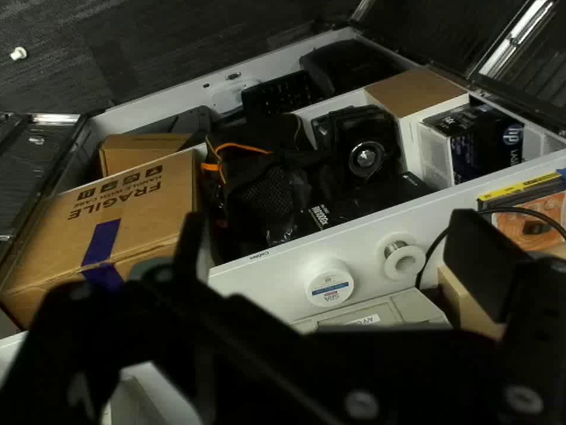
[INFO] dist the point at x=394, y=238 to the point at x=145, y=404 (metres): 0.465
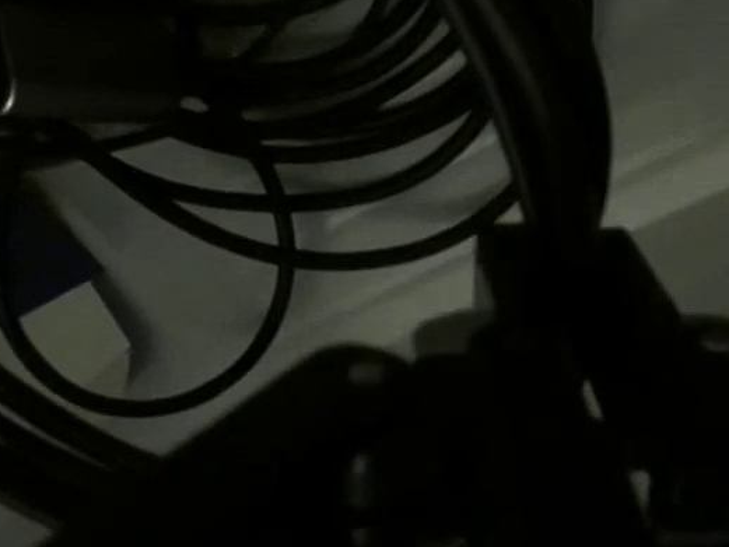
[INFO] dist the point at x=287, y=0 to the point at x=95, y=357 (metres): 0.160
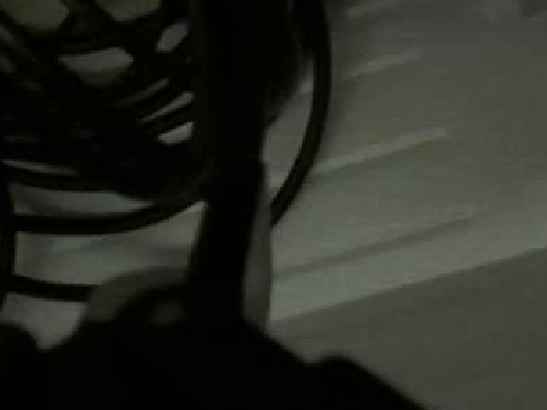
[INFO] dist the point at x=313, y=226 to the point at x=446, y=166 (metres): 0.048
